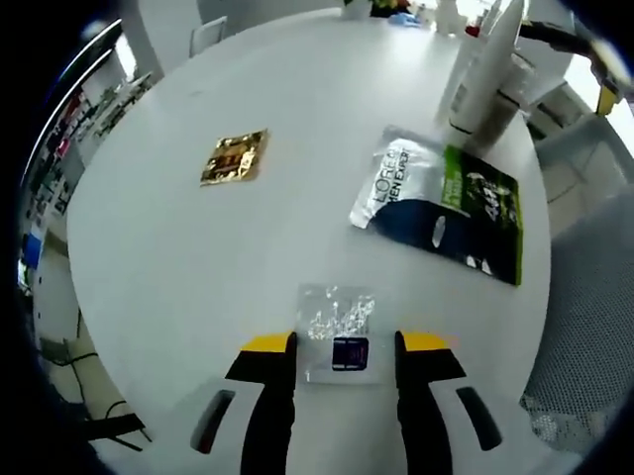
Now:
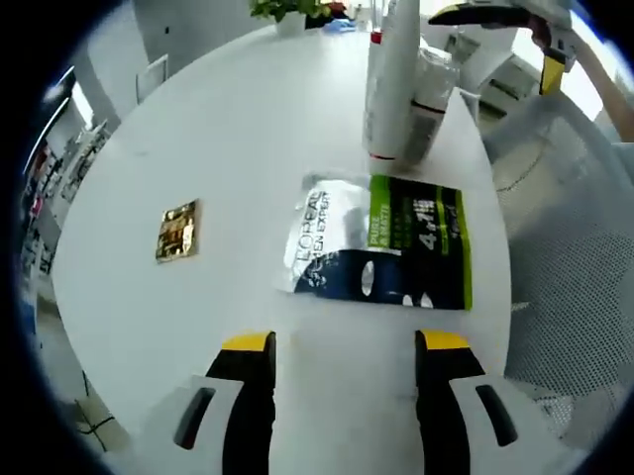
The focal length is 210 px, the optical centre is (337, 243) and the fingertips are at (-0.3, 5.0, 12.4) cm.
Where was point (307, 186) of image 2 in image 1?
[387, 138]
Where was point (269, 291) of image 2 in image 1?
[337, 225]
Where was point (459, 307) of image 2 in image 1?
[510, 281]
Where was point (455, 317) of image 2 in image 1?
[507, 289]
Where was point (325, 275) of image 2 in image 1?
[398, 219]
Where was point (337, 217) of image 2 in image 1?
[414, 171]
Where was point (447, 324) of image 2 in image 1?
[500, 294]
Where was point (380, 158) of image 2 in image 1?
[459, 130]
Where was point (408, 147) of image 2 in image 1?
[482, 129]
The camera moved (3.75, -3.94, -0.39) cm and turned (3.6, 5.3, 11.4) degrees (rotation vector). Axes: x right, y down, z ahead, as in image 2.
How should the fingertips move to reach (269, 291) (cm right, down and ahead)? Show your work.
Match in image 1: (337, 225)
Lens distortion: small
Without the rotation = (337, 225) rotated by (-3.6, -5.3, -11.4) degrees = (315, 240)
Disparity in y = 240 − 291 = -51 px
Pixels from centre = 240 − 243 = -3 px
Depth = (focal length × move down − pixels from centre × move ahead) / disparity = (210 × (-3.94) − (-3) × (-0.39)) / (-51) = (-827.4 − 1.17) / (-51) = -828.57 / (-51) = 16.2 cm
Right of the camera ≈ -5.5 cm
Down from the camera ≈ 3.9 cm
From the fingertips = (right, down, depth) − fingertips = (-5.5, 3.9, 16.2) − (-0.3, 5.0, 12.4) = (-5.2, -1.1, 3.8) cm
Between the fingers? no
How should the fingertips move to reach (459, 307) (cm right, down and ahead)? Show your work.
Match in image 1: (510, 281)
Lens distortion: too large to triangulate
Depth ≈ 14.5 cm
Right of the camera ≈ 9.9 cm
Down from the camera ≈ 5.2 cm
From the fingertips = (right, down, depth) − fingertips = (9.9, 5.2, 14.5) − (-0.3, 5.0, 12.4) = (10.2, 0.2, 2.1) cm
Between the fingers? no
